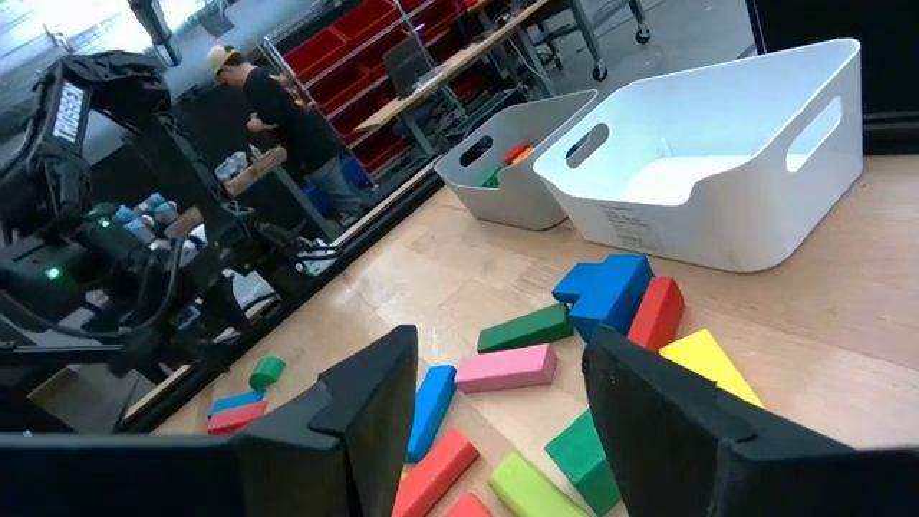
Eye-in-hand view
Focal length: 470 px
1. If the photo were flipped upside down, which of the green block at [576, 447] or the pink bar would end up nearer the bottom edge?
the pink bar
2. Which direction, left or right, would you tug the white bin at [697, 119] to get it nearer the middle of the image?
left
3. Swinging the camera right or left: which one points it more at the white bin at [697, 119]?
right
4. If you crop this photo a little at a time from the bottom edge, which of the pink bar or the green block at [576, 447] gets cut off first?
the green block
